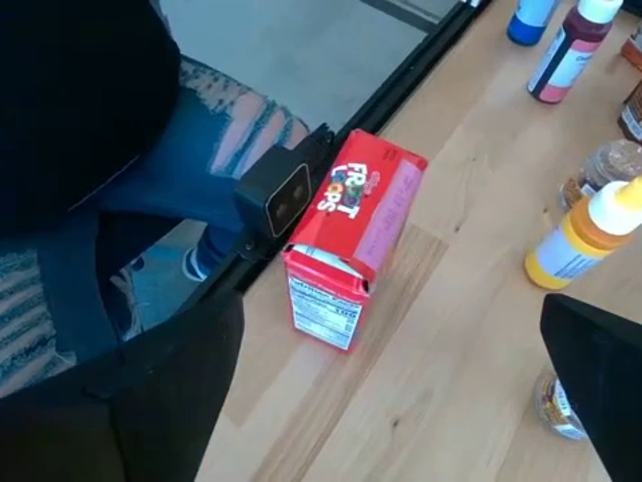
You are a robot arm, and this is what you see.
Need the left-right offset of the box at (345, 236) wrt the fingertips.
Answer: 1.5 cm to the left
How much reach is still needed along the approach axis to get level with the orange-and-white bottle?
Answer: approximately 12.9 cm
Estimate depth: the box.
Answer: approximately 17.5 cm
how much do we shift the wrist sideways to center the fingers on the orange-and-white bottle
Answer: 12.5 cm to the right
